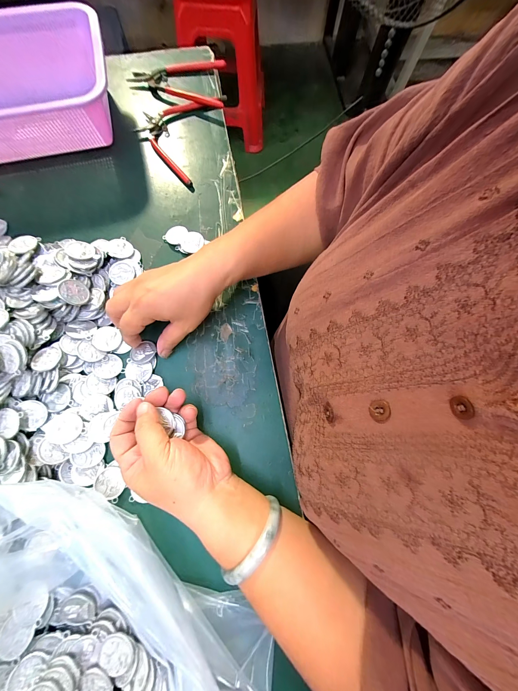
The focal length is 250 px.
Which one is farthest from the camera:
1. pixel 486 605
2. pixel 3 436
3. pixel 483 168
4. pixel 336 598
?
pixel 3 436

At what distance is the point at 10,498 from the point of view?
19.3cm

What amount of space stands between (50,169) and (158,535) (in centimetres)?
49.3

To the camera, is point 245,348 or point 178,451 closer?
point 178,451

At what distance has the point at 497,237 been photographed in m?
0.13

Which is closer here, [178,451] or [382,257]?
[382,257]

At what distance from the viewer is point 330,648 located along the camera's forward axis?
0.17m

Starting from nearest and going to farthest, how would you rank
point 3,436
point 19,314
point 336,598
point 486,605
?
point 486,605 < point 336,598 < point 3,436 < point 19,314

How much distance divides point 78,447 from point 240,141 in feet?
5.24

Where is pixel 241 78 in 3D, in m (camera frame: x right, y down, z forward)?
(-0.077, -1.177, 1.094)

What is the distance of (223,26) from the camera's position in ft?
3.00

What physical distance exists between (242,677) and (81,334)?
1.152ft

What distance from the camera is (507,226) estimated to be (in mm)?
125

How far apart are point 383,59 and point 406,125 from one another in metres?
0.65

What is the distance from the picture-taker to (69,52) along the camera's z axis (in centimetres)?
34.6

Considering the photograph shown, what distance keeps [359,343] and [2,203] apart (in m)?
0.49

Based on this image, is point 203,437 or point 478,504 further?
point 203,437

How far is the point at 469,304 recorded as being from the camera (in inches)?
5.32

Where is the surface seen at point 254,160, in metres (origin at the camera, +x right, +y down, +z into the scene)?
(-0.028, -1.049, 1.409)

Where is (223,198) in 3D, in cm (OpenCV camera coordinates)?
(-5.0, -20.9, 35.2)

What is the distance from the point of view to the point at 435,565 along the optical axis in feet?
0.41

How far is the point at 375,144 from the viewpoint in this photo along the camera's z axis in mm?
222

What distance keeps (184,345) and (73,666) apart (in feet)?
0.95
